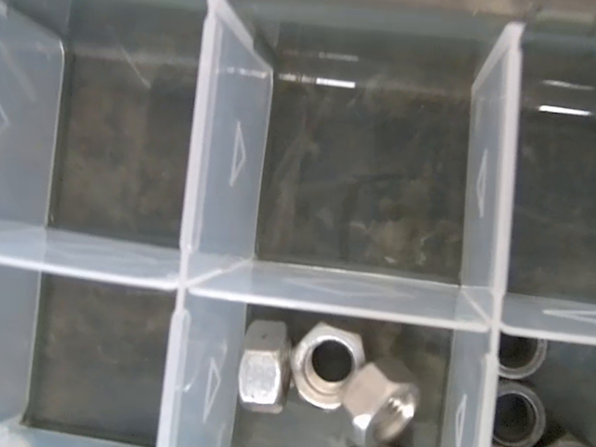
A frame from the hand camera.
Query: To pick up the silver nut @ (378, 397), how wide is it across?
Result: 2.2 cm
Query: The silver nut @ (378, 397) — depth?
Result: 14.8 cm
